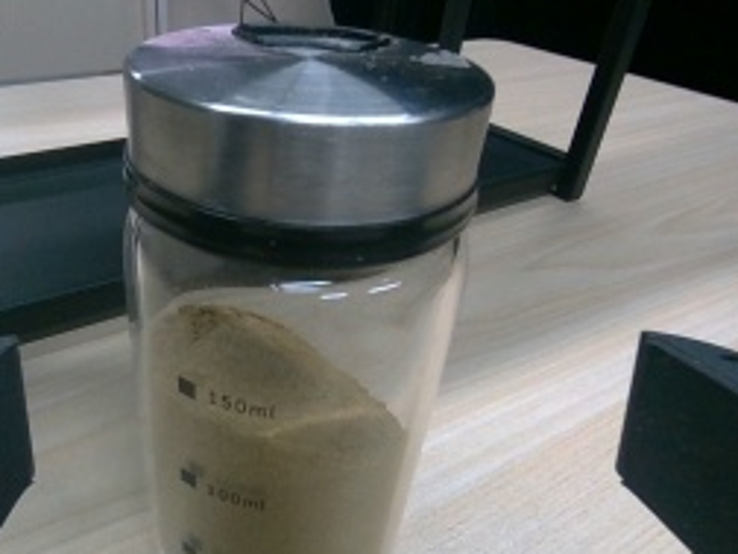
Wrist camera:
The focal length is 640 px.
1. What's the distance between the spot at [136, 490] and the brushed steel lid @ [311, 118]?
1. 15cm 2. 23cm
1
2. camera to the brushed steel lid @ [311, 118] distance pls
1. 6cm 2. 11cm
2
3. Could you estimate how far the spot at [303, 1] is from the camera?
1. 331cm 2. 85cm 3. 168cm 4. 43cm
3
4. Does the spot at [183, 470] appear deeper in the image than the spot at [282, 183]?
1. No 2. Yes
2
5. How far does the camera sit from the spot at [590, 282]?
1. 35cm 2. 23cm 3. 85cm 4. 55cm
1
